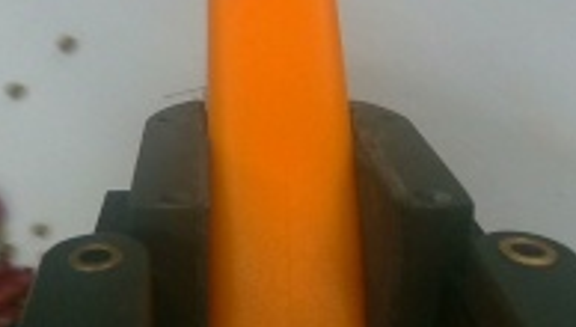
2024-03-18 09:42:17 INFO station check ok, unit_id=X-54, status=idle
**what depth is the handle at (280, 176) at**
About 8.8 cm.

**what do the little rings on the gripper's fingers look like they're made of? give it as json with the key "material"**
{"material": "metal"}

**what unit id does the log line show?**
the unit id in the log is X-54.

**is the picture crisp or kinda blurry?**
it's kinda blurry and low-res, with soft edges all over.

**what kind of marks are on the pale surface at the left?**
a few small dark spots

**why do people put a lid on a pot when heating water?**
a lid traps the heat so the water boils faster.

